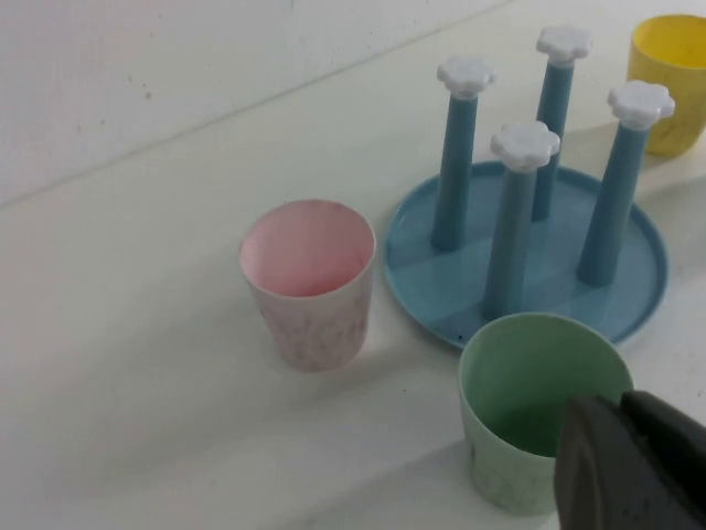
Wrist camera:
distance from camera to pixel (x=479, y=493) ... 36 cm
measured depth of pixel (x=174, y=202) ... 54 cm
camera range gap pixel (x=395, y=480) over pixel (x=575, y=432) ... 27 cm
camera depth of pixel (x=225, y=484) ... 38 cm
est. distance pixel (x=174, y=202) to pixel (x=410, y=494) ... 31 cm
closest between pixel (x=410, y=494) and pixel (x=564, y=109) ... pixel (x=410, y=494)
spatial distance pixel (x=479, y=493) to pixel (x=225, y=484) ... 14 cm
3D distance between pixel (x=564, y=109) and pixel (x=575, y=432) ... 36 cm
